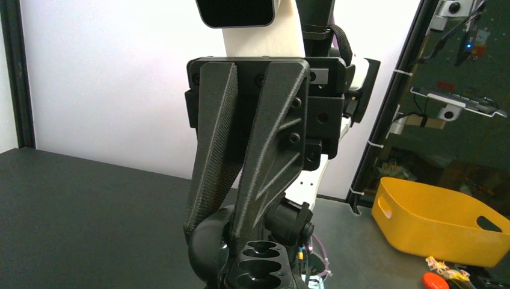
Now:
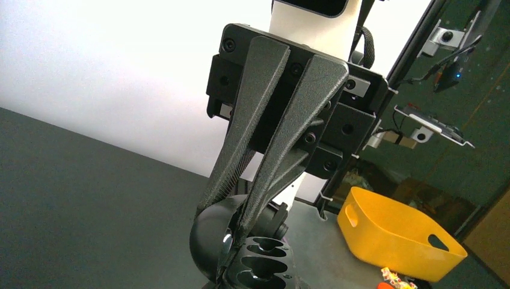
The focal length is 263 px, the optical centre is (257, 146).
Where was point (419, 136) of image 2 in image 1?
[446, 115]
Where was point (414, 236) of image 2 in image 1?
[459, 220]
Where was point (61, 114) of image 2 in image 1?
[99, 149]
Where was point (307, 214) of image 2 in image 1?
[340, 211]
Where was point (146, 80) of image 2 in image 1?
[166, 107]
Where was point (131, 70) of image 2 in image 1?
[152, 100]
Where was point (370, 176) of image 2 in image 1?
[411, 165]
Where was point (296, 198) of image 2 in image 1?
[324, 197]
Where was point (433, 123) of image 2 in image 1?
[455, 99]
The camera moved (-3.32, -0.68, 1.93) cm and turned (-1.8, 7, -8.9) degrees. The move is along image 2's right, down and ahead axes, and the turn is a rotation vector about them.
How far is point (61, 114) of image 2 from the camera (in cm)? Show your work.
Match in image 1: (99, 149)
Lens distortion: small
Without the rotation = (99, 149) rotated by (1.8, -7, 8.9) degrees = (54, 111)
Disparity in x = 54 − 61 = -7 px, too small to triangulate
Estimated depth ≈ 71.5 cm
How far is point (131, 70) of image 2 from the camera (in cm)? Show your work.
Match in image 1: (152, 100)
Lens distortion: small
Without the rotation = (152, 100) rotated by (1.8, -7, 8.9) degrees = (122, 69)
Disparity in x = 122 − 131 = -9 px, too small to triangulate
Estimated depth ≈ 67.8 cm
